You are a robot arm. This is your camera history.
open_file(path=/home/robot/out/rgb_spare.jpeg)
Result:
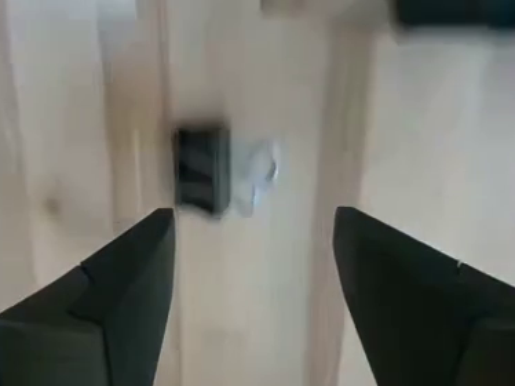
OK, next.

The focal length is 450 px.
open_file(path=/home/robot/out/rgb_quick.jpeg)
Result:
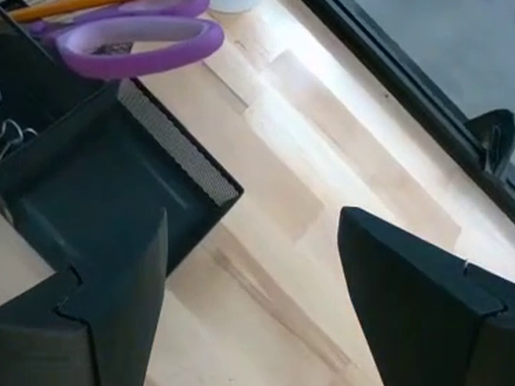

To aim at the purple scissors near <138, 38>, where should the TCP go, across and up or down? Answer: 4.7 centimetres left, then 3.5 centimetres up
